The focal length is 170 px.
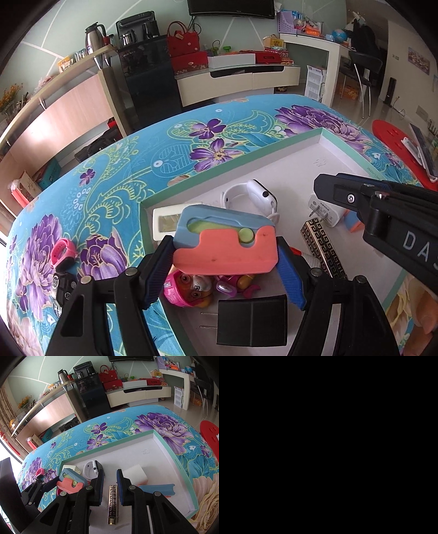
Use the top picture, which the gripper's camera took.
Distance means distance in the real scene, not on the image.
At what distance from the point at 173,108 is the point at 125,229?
1131mm

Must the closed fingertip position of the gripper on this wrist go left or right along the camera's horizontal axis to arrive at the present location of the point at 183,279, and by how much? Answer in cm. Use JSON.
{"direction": "left", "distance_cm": 2.8}

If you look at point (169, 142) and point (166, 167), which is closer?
point (166, 167)

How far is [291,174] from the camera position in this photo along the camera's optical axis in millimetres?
205

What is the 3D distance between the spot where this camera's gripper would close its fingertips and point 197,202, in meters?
0.067

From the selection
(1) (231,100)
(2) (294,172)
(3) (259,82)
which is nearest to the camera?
(2) (294,172)

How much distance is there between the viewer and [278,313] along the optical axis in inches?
3.55

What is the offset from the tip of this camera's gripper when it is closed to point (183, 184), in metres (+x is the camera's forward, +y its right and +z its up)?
(0.050, -0.042, 0.044)

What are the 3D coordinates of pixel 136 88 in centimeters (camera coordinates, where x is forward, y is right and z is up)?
(83.8, -55.9, 68.3)

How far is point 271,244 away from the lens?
101mm

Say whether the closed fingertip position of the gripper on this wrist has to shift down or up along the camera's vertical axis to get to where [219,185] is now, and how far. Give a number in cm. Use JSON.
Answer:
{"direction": "up", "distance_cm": 4.4}

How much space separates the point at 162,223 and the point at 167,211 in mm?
12

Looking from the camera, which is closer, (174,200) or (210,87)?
(174,200)

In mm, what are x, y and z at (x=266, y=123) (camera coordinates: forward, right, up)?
(283, 81, 128)

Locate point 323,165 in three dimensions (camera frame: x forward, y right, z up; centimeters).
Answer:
(21.2, 14.8, 4.1)

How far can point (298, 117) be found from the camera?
0.294 metres

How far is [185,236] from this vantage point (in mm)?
108

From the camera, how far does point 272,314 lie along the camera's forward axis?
9.0cm

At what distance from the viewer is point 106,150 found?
28.0 centimetres

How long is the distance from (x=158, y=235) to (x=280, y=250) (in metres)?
0.106

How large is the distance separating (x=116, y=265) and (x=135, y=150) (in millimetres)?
199

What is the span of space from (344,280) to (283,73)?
178.9cm

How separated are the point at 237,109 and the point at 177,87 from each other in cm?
92.8

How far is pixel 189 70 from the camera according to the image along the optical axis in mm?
1067

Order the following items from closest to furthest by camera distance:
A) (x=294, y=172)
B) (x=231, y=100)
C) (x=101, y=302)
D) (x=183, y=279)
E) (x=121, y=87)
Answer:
(x=101, y=302) < (x=183, y=279) < (x=294, y=172) < (x=231, y=100) < (x=121, y=87)

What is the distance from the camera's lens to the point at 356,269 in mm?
118

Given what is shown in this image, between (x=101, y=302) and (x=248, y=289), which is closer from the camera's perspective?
(x=101, y=302)
